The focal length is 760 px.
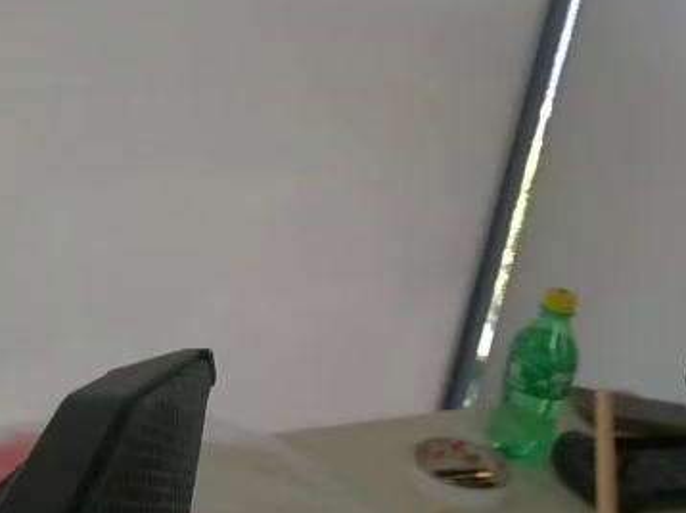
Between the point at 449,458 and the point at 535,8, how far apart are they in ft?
1.72

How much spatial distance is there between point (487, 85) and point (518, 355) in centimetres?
35.4

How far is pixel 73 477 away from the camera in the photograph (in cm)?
6.6

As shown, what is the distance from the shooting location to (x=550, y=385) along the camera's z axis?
0.64 m

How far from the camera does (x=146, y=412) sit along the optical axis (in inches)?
3.10

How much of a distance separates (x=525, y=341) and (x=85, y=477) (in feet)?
2.02

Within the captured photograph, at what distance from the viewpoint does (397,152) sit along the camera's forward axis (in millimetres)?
845

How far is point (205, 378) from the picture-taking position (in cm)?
10.2

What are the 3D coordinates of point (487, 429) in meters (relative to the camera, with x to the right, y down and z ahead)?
(0.131, 0.158, 0.674)

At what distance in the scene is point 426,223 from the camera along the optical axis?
2.920ft

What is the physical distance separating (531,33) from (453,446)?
489 millimetres

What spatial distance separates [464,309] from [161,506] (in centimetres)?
88.7

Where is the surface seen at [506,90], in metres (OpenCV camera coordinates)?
(0.188, -0.189, 0.880)

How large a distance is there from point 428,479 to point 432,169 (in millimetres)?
403

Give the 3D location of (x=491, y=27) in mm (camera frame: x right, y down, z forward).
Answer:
(163, -250, 849)

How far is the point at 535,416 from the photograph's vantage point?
64.7 cm

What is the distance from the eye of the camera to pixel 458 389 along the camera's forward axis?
3.223 feet

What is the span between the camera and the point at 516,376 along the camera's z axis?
643 millimetres
